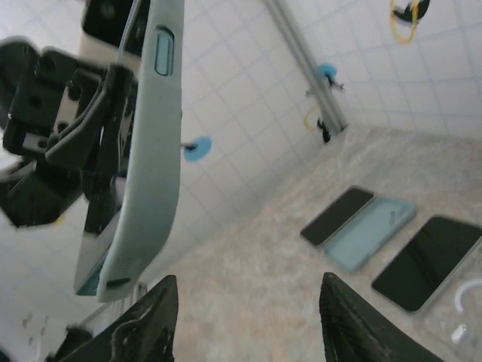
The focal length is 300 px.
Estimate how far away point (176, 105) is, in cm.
7.5
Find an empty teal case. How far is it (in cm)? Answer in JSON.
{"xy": [370, 234], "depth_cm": 46.6}
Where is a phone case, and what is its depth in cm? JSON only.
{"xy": [151, 167], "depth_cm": 6.5}
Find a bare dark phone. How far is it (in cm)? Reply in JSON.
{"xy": [337, 215], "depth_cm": 54.1}
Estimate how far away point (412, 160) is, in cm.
55.4
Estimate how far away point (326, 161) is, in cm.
73.7
